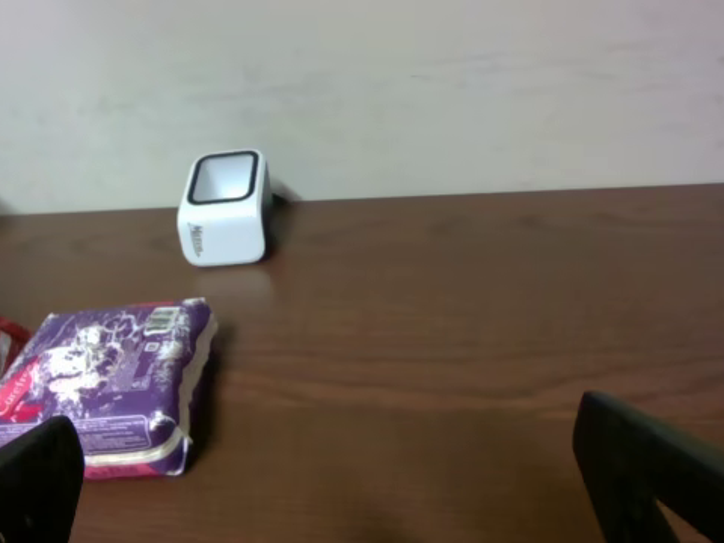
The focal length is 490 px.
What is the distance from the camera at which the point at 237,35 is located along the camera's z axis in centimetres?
53.4

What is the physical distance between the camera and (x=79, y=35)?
1.799ft

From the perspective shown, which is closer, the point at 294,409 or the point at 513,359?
the point at 294,409

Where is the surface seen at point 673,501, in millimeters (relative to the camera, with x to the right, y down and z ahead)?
(44, 33, 75)

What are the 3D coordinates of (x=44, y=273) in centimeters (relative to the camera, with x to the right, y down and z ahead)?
(-36.3, 0.3, 52.4)

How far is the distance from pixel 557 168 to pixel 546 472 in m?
0.398

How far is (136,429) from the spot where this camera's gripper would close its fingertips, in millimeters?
208

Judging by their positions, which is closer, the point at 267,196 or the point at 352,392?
the point at 352,392

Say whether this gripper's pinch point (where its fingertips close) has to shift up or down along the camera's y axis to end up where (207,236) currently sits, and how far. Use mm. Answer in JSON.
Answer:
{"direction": "up", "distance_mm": 70}

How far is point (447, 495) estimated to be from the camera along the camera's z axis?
0.270 m

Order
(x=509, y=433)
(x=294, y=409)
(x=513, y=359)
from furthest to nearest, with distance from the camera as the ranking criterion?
(x=513, y=359) > (x=294, y=409) > (x=509, y=433)

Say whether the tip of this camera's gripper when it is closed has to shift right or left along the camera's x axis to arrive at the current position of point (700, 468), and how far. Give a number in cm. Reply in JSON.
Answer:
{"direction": "right", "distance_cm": 5.5}

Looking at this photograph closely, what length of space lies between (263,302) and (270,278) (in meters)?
0.042

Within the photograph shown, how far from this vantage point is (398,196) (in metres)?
0.619

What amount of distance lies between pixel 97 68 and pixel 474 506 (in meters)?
0.614

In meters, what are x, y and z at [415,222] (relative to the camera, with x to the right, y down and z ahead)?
(0.058, -0.054, 0.553)

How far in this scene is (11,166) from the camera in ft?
2.136

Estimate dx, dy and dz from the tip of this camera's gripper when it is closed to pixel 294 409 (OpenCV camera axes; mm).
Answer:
(-36, 59, 235)

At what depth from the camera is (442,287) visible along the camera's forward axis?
1.441ft

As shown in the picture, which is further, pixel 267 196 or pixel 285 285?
pixel 267 196

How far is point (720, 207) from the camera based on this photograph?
52.1 centimetres

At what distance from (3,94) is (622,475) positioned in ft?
2.528

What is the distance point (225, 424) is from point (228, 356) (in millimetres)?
71

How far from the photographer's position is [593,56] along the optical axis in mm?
517

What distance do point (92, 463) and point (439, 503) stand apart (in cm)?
19.6

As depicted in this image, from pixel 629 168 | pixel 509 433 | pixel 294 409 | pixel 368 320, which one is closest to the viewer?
pixel 509 433

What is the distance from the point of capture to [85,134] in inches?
24.18
